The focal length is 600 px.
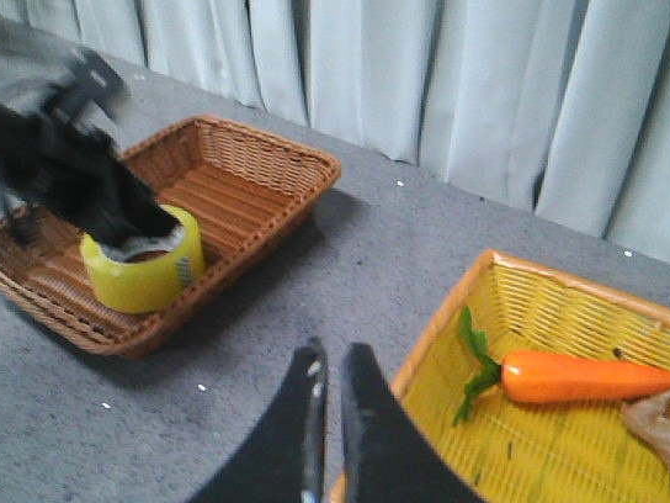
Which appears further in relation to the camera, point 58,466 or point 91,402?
point 91,402

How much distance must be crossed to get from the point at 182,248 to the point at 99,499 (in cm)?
21.7

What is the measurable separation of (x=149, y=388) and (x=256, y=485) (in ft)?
1.589

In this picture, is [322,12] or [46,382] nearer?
[46,382]

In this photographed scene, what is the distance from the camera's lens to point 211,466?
0.471 metres

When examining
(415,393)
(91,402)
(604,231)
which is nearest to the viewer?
(415,393)

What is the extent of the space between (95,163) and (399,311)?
1.012ft

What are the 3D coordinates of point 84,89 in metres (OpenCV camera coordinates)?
(-0.171, -0.110, 0.407)

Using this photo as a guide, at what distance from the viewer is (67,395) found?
51.9 cm

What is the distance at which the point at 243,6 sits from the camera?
2.622 ft

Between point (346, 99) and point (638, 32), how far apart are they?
35.6 cm

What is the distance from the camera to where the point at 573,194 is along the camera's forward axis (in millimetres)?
657

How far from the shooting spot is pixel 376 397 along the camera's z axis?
0.092m

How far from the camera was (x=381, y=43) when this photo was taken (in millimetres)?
700

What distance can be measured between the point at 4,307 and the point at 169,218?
0.204 metres

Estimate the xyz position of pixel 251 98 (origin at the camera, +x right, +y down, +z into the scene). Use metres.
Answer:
(-0.125, -0.230, 0.893)

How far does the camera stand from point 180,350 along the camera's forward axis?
55.4 centimetres

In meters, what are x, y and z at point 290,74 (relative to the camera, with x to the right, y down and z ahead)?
(-0.061, -0.241, 0.813)

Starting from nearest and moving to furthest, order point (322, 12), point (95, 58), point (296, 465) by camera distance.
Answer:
point (296, 465) < point (95, 58) < point (322, 12)

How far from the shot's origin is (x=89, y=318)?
22.23 inches

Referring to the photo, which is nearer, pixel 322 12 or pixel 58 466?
pixel 58 466

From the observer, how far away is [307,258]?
2.124ft

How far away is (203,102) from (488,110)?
47.0cm
